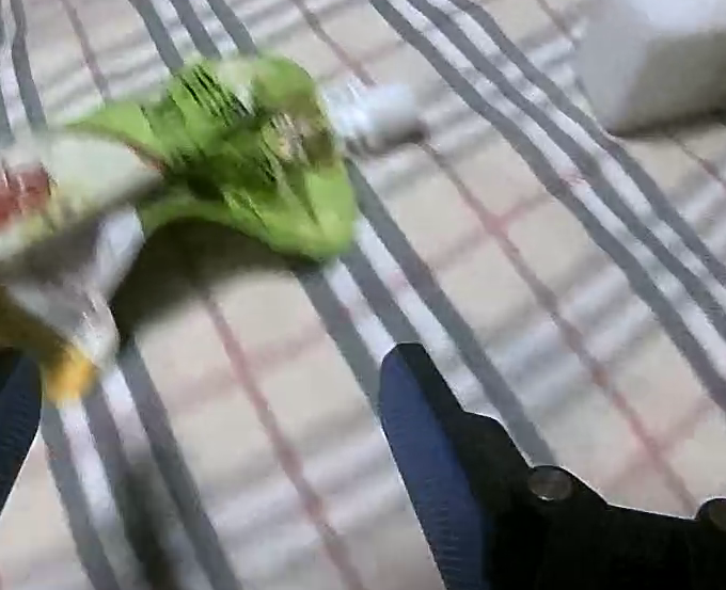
Prompt: How far off is pixel 322,275 from whoever took this picture?
Response: That's 0.174 m.

Prompt: How far off is pixel 592,442 from whoever took this picture?
Response: That's 0.154 m.

Prompt: How far off is pixel 566,317 from whoever took this picture?
Response: That's 0.169 m.

Prompt: How far off is pixel 416,159 from whoever took this picture?
Response: That's 0.191 m.

Prompt: How far off is pixel 457,411 from whoever took this picture?
Response: That's 0.102 m.

Prompt: How far off is pixel 311,254 from whoever took this picture?
Response: That's 0.175 m.

Prompt: Would pixel 170,65 be more than 0.096 m from the camera in this shot?
Response: yep

Prompt: How far apart, point to point, are pixel 170,65 and pixel 311,254?
Response: That's roughly 0.090 m.

